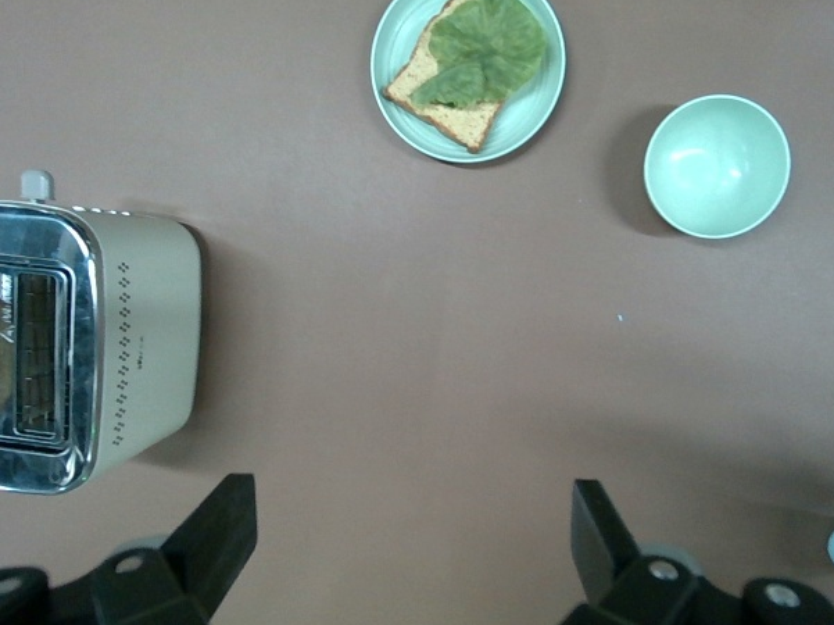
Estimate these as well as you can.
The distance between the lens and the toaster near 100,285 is 456 mm.
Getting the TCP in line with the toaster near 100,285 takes 288 mm to the left and 53 mm up.
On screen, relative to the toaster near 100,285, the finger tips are lower.
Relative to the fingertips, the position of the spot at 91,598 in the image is lower.
